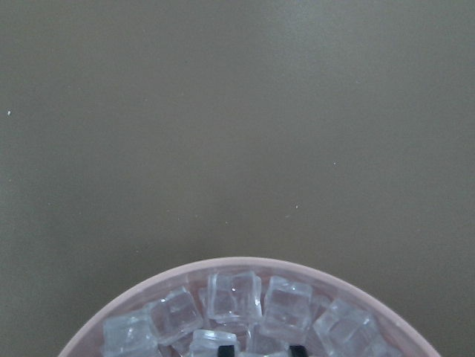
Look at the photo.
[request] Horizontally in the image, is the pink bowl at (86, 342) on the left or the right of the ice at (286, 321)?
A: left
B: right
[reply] A: left
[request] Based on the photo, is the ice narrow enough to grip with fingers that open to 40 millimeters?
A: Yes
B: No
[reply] A: Yes
